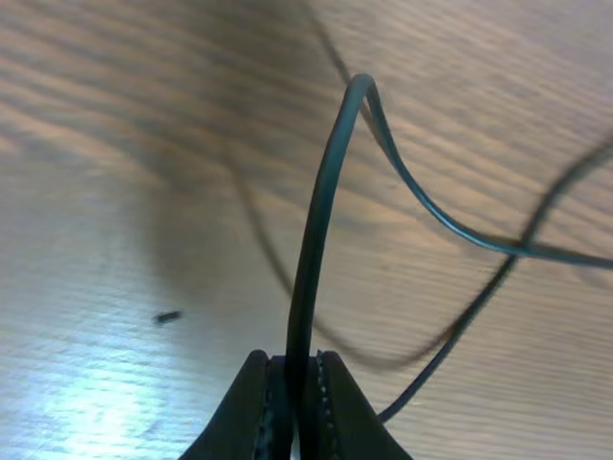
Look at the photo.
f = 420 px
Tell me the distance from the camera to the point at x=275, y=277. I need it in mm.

200 mm

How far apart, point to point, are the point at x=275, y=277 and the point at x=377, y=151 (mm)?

84 mm

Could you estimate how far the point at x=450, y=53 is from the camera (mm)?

231 mm

